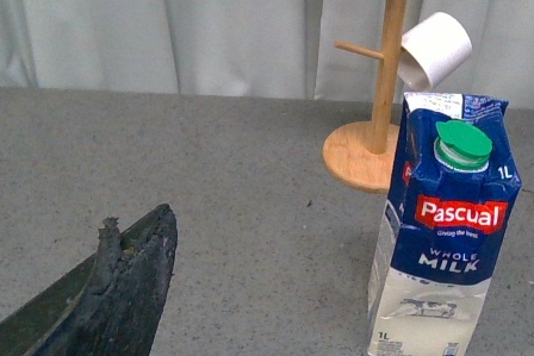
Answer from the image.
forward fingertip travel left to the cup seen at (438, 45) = 40.6 cm
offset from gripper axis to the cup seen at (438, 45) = right 10.8 cm, down 10.2 cm
